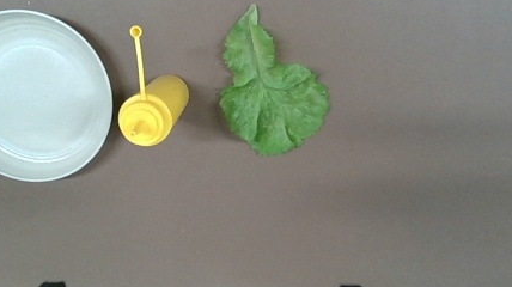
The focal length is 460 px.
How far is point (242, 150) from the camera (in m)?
0.561
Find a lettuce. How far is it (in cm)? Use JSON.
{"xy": [267, 92], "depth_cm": 53.0}
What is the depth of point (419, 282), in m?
0.598
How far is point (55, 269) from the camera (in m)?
0.606
